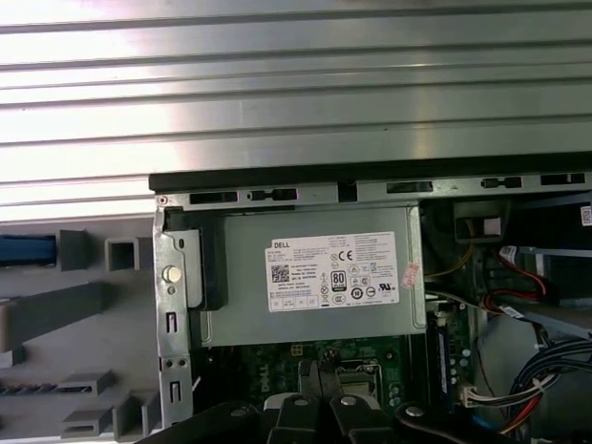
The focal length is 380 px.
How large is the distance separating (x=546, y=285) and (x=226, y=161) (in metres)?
0.30

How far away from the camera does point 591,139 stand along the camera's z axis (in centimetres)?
39.1

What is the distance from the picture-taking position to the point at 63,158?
0.38 metres

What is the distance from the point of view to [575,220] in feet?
0.81

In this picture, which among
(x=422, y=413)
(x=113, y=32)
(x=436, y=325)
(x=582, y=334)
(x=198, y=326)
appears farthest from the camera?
(x=113, y=32)

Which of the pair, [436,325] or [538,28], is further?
[538,28]

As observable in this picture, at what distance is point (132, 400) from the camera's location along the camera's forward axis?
1.156ft

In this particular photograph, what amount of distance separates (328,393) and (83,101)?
384 millimetres

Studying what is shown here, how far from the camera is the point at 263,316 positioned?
0.724 ft

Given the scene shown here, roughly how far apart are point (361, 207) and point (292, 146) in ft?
0.59

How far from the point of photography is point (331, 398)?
0.13 meters

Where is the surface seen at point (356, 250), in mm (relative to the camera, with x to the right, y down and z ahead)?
(36, 17, 223)

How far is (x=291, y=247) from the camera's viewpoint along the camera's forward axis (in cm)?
22.2

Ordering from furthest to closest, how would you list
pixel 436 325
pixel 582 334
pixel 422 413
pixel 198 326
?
pixel 436 325 → pixel 582 334 → pixel 198 326 → pixel 422 413

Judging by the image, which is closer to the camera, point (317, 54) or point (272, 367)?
point (272, 367)

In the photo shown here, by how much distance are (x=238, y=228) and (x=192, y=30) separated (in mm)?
268

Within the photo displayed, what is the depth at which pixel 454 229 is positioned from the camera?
9.02 inches

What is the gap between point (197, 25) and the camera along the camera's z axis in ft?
1.27

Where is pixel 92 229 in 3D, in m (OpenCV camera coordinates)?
(-0.202, 0.008, 0.372)

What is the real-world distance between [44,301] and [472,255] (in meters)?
0.37

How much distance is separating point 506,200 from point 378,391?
22.1 centimetres

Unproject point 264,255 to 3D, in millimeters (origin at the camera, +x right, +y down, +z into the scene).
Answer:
(-18, 20, 222)

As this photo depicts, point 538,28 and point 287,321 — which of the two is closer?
point 287,321
